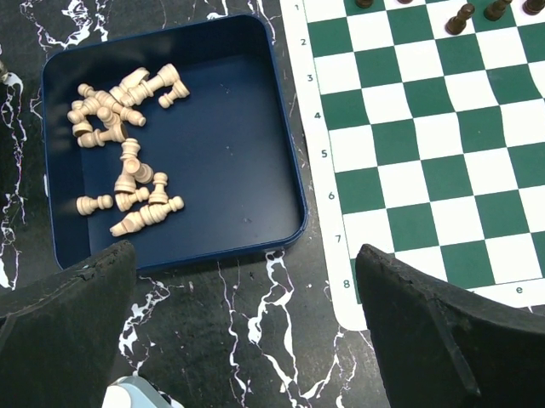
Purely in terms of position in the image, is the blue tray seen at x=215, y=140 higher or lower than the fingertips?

Higher

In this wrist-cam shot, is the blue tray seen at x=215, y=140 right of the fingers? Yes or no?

No

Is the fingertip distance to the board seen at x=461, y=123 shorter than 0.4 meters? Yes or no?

Yes

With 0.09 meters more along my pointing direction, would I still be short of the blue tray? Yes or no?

Yes

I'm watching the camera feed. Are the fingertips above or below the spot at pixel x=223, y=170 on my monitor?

Below

